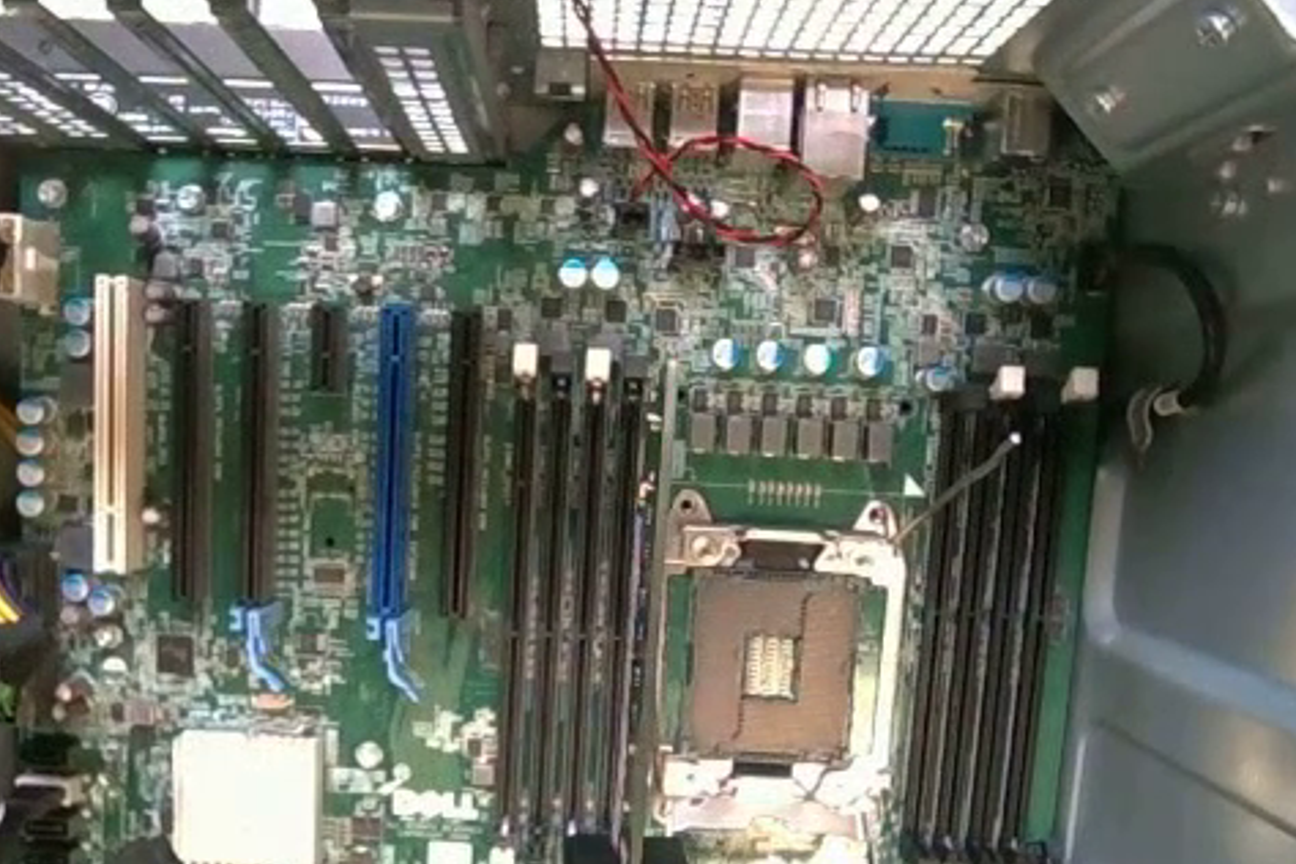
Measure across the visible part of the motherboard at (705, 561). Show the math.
True size ≈ 31.3 cm
Opposite edges: (54, 604), (1085, 537)
Size in pixels = √((1085 − 54)² + (604 − 537)²) = 1033 px
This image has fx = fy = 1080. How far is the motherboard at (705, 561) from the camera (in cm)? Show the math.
Distance from the camera = focal length × true size ÷ size in pixels = 1080 × 31.3 ÷ 1033 = 32.7 cm
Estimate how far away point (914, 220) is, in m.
0.311
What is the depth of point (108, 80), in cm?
25.5
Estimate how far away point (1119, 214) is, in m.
0.309
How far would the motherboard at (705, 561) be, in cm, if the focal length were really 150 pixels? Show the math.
Distance from the camera = focal length × true size ÷ size in pixels = 150 × 31.3 ÷ 1033 = 4.5 cm
